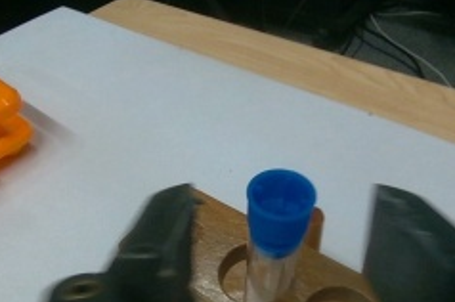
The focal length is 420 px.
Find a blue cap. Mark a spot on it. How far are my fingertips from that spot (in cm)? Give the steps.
Where the fingertips would meet: pixel (273, 220), depth: about 11.2 cm
Blue cap: pixel (281, 194), depth: about 9.7 cm
Ahead = object depth - fingertip depth = 9.7 - 11.2 = -1.5 cm
Right of the fingertips: about 0.1 cm
Down from the fingertips: about -0.7 cm
Straight-line distance = sqrt(ahead^2 + right^2 + down^2) = sqrt((-1.5)^2 + 0.1^2 + (-0.7)^2) = 1.7 cm
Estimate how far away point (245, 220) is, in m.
0.143
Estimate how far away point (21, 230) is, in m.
0.263
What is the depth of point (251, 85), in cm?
35.4
